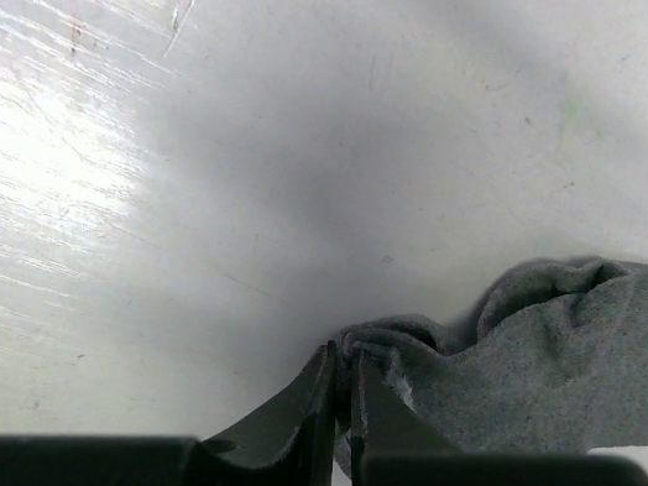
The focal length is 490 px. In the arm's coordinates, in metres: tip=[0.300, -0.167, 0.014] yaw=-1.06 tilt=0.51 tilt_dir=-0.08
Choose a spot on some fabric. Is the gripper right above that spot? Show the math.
Fabric: at (596, 353)
Where the gripper would land: (340, 345)
Offset right in the picture: about 0.097 m
Offset up in the picture: about -0.015 m
Picture right, in the arm's axes = (cos(yaw), sin(yaw)) = (cos(-1.06), sin(-1.06)) = (0.489, -0.872)
Picture up, in the arm's axes = (-sin(yaw), cos(yaw)) = (0.872, 0.489)
Move = offset right * picture right + offset up * picture up = 0.097 * (0.489, -0.872) + (-0.015) * (0.872, 0.489) = (0.034, -0.092) m
Target = tip + move = (0.300, -0.167) + (0.034, -0.092) = (0.334, -0.259) m
Distance to move = sqrt(0.034^2 + (-0.092)^2) = 0.098 m
Lined up (within 0.02 m)? 0.098 >= 0.02, so no
